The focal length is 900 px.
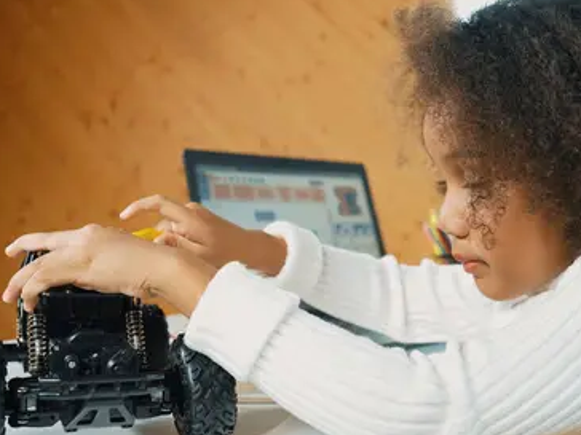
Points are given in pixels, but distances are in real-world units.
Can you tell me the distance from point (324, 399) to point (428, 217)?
2.04 metres

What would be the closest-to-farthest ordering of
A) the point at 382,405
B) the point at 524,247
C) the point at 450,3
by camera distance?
the point at 382,405 → the point at 524,247 → the point at 450,3

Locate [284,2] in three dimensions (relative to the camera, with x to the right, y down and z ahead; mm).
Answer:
(-18, -679, 2825)

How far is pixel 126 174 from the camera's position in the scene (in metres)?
3.01

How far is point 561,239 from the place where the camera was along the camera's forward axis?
2.40ft

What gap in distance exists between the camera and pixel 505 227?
2.40 feet

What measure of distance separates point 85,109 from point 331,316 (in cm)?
223

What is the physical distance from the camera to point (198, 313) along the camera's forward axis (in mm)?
638

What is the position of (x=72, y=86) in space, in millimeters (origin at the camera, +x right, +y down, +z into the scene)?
(-747, -449, 3077)

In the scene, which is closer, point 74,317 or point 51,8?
point 74,317

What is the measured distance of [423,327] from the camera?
102cm

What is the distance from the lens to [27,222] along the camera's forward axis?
313 cm

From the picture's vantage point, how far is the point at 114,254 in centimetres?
65

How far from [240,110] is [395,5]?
59 cm

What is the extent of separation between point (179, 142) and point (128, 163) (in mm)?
199

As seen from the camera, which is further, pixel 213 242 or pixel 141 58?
pixel 141 58

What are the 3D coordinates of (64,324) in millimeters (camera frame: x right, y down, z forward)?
(-167, 79, 666)

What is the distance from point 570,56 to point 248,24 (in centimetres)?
225

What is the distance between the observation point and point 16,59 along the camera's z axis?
3.13 meters

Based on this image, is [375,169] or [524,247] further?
[375,169]

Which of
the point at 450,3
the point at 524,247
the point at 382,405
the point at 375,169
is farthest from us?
the point at 375,169

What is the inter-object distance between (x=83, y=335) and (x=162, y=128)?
93.5 inches

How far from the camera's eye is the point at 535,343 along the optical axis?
0.65m
